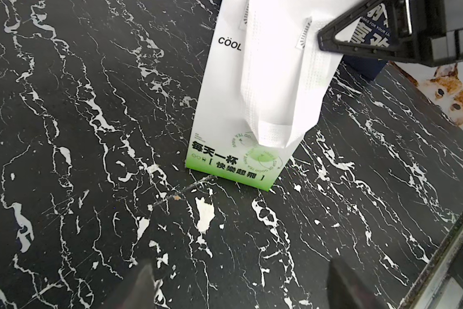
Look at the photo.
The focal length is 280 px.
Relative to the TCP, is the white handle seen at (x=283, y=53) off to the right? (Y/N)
Y

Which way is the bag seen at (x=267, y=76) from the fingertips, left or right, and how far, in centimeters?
right by 2.2 centimeters

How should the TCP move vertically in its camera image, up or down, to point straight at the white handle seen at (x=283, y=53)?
up

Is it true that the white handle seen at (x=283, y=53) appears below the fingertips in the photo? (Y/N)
N

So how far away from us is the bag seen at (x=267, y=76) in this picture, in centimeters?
26.5 centimeters

